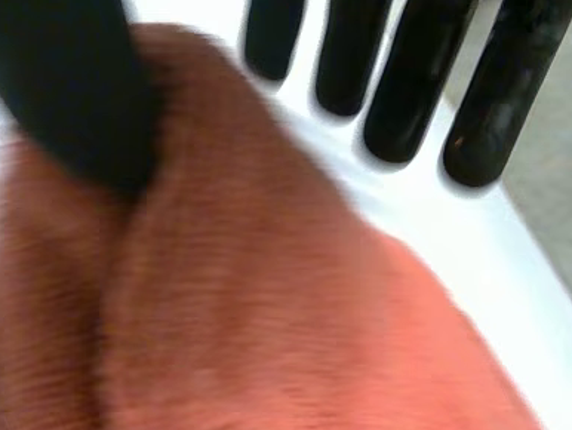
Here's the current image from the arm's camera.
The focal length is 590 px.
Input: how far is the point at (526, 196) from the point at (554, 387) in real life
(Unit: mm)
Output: 329
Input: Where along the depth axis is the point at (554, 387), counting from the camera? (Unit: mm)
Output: 415
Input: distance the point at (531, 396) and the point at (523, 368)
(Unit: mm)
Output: 24
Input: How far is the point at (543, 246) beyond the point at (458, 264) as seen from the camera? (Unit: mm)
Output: 241
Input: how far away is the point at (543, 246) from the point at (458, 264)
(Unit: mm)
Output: 294
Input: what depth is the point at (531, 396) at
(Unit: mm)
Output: 371
